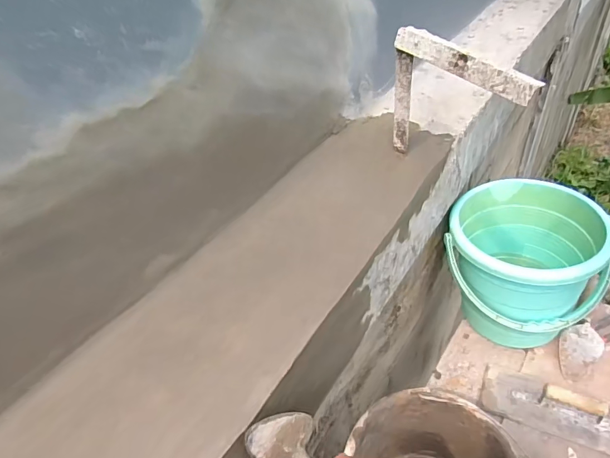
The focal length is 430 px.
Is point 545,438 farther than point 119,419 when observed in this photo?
Yes

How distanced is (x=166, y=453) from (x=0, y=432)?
151mm

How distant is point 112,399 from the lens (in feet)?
1.422

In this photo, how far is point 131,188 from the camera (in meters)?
0.461

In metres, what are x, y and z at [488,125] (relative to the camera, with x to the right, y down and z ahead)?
(0.395, -0.221, 0.872)

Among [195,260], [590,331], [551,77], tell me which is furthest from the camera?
[551,77]

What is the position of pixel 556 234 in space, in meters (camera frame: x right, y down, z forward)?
(0.569, 0.013, 0.904)

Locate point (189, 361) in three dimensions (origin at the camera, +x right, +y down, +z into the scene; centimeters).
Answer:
(-11.8, 13.8, 46.1)

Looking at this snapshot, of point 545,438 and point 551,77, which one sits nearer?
point 545,438

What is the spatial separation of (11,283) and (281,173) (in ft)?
1.143

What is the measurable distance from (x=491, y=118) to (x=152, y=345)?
0.773 m

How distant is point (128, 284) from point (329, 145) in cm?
36.8

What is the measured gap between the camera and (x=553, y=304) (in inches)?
30.84

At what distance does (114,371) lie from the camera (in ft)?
1.480

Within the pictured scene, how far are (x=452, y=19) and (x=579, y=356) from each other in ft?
2.787

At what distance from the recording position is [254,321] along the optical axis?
1.609 feet

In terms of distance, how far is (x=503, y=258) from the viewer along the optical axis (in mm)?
1039

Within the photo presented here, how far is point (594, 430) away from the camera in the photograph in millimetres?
741

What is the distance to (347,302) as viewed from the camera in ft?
1.730

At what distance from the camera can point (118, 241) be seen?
1.549 ft

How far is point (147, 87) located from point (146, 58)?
0.086 ft

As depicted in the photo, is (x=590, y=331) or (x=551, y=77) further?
(x=551, y=77)

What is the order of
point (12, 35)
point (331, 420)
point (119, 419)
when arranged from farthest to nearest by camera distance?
1. point (331, 420)
2. point (119, 419)
3. point (12, 35)
